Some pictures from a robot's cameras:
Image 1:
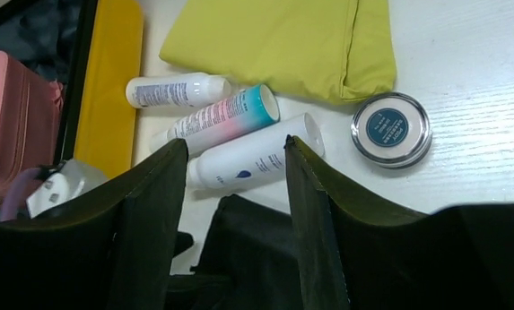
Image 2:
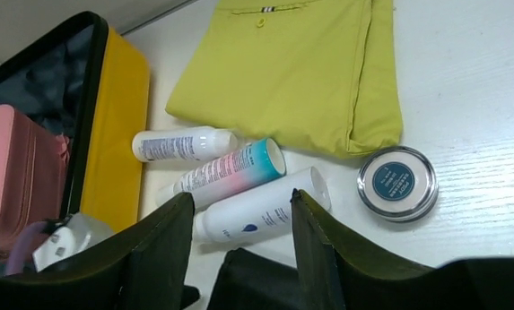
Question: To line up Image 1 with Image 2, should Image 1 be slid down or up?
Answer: Down.

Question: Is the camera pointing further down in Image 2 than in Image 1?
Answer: No.

